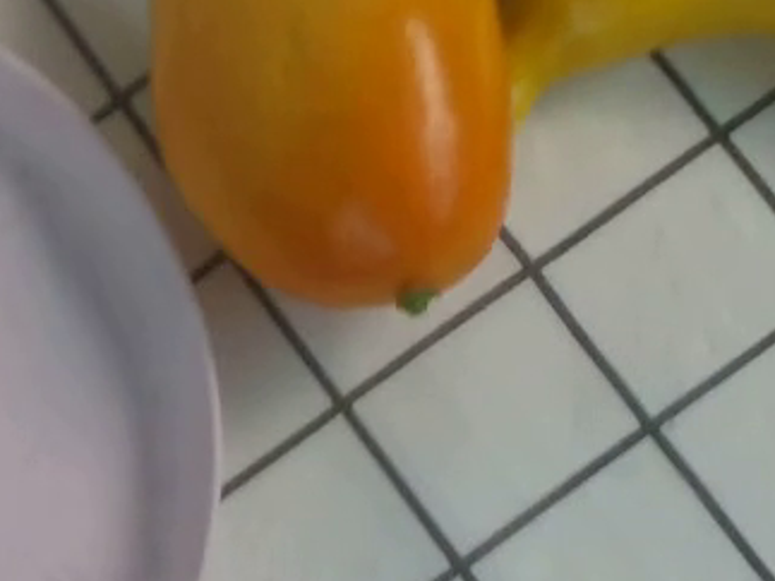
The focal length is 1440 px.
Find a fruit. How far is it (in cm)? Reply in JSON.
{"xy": [327, 78], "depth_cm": 24.7}
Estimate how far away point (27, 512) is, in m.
0.29
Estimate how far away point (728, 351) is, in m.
0.29
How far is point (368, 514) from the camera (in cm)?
29.1
